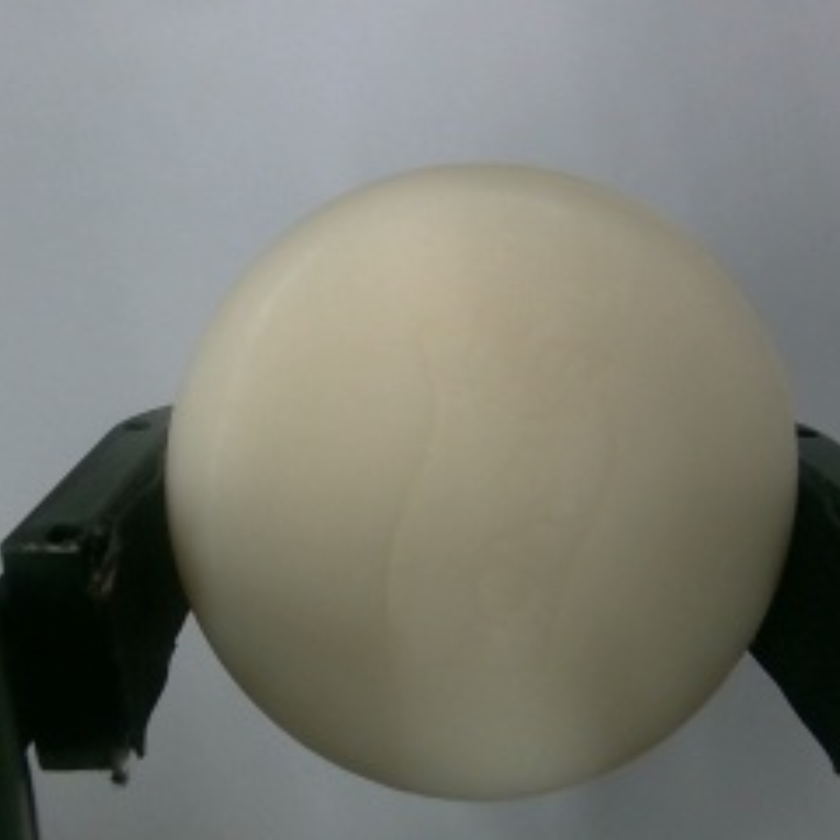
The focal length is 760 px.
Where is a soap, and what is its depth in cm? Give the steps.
Pixel: (481, 456)
Edges: (481, 166), (481, 796)
Span in the image = 796 − 166 = 630 px
Real span ≈ 5.7 cm
Depth = focal length × real span ÷ span in the image = 760 × 5.7 ÷ 630 = 6.9 cm
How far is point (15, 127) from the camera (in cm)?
18.6
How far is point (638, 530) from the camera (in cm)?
6.6
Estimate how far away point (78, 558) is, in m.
0.06
